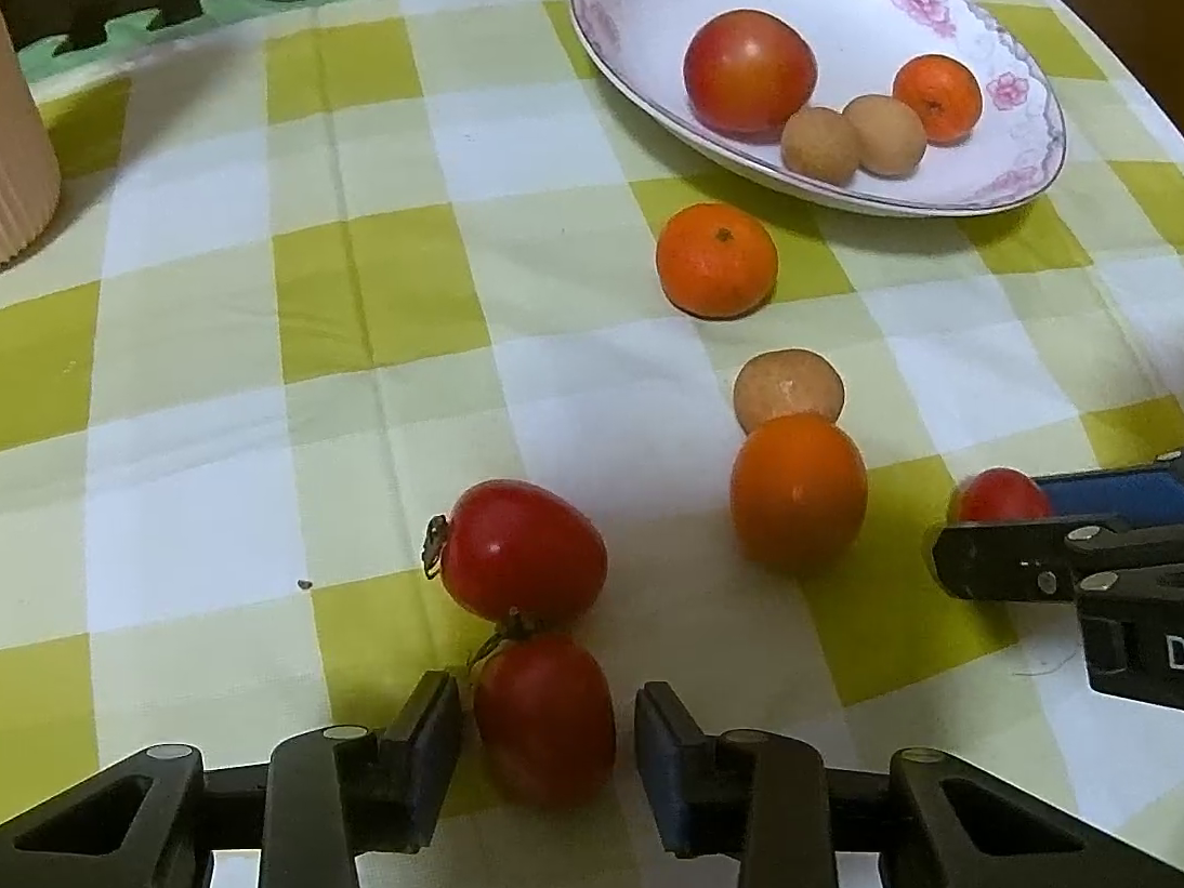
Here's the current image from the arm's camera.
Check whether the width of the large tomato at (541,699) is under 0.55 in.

no

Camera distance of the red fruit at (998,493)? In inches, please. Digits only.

7.0

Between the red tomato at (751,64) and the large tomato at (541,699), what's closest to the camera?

large tomato

